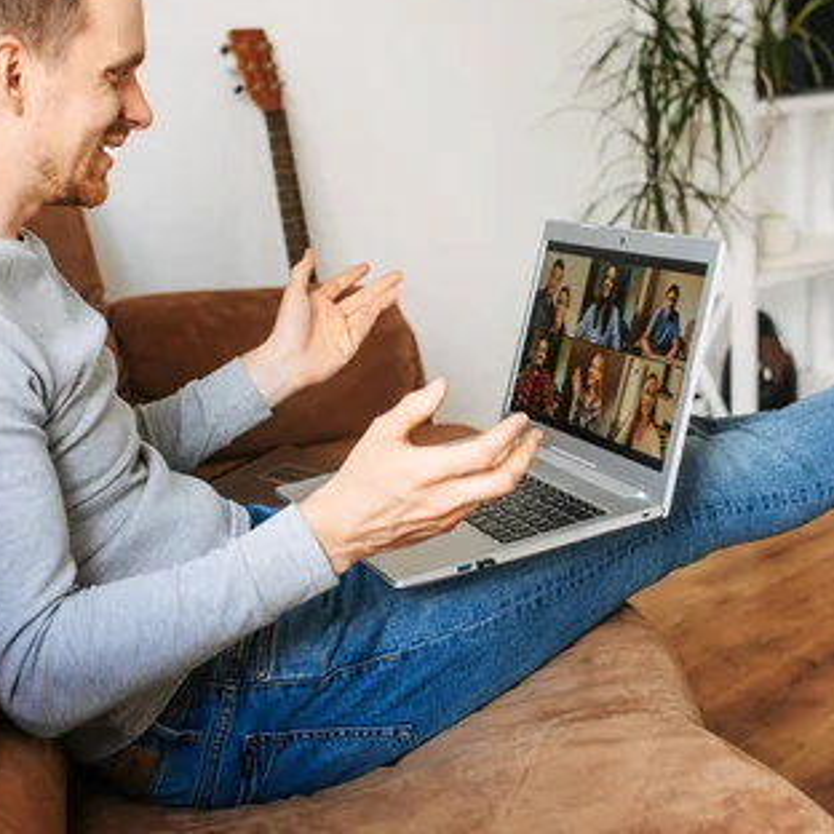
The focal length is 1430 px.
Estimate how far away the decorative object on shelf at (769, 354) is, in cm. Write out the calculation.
Opposite edges: (761, 310), (761, 410)
Actual span ≈ 24.3 cm
Span in pixels = 410 - 310 = 100 px
Depth = focal length * actual span / span in pixels = 1430 * 24.3 / 100 = 347.5 cm
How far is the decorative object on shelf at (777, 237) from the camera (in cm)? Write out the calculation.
Opposite edges: (770, 210), (770, 258)
Actual span ≈ 11.6 cm
Span in pixels = 258 - 210 = 48 px
Depth = focal length * actual span / span in pixels = 1430 * 11.6 / 48 = 345.6 cm
